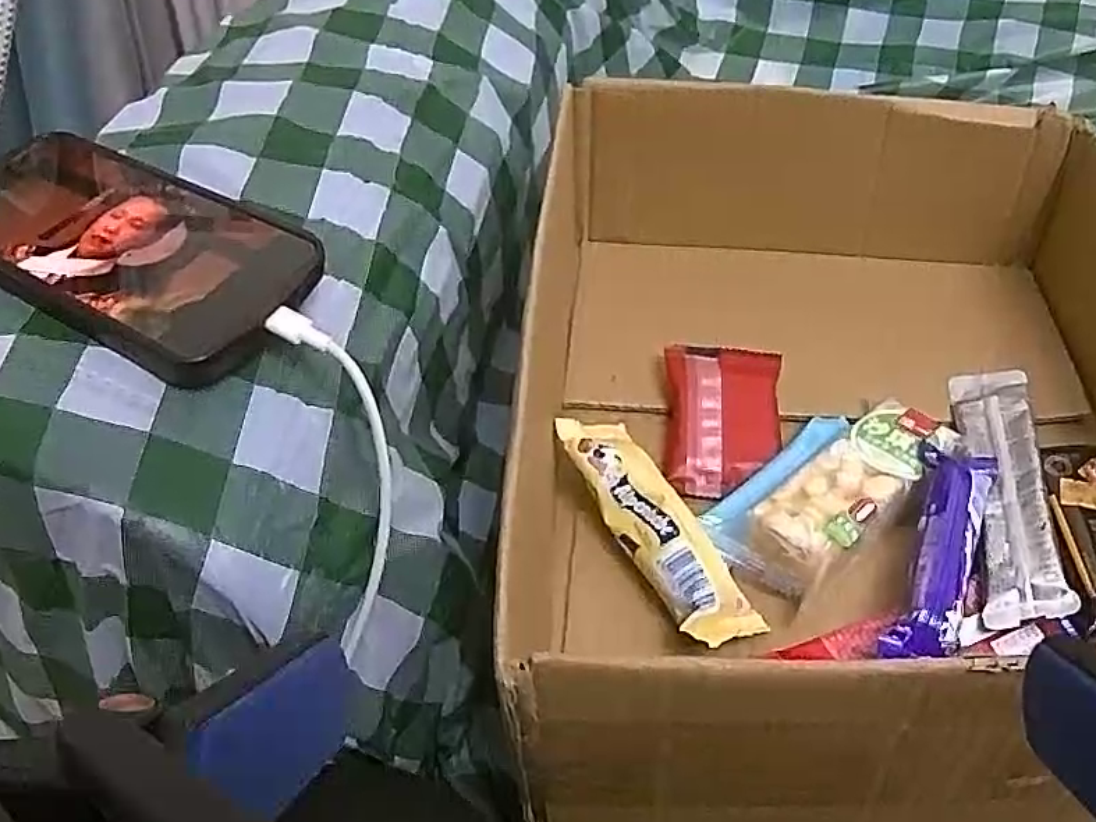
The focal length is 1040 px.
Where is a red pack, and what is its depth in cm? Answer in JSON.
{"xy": [719, 417], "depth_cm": 47.2}
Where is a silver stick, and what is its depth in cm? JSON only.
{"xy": [1015, 500], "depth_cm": 43.1}
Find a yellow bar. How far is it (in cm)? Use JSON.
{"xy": [660, 531], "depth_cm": 40.2}
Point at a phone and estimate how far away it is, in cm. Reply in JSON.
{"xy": [127, 257], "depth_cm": 32.2}
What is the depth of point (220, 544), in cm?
28.6
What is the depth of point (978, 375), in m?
0.510
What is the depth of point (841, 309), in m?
0.552
